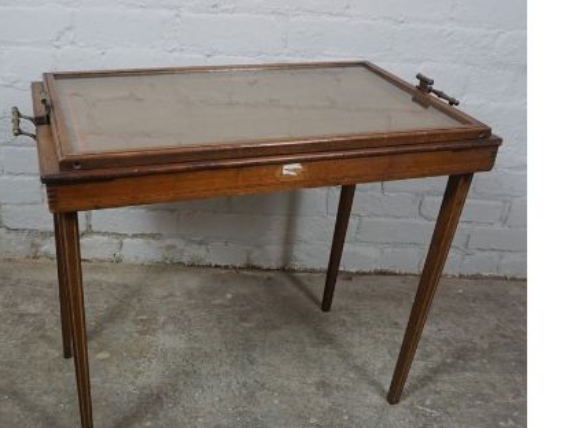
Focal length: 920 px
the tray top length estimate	0.7 meters
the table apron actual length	0.6 meters
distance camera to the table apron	1.3 meters
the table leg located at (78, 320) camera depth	1.4 meters
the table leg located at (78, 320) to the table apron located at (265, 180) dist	0.3 meters
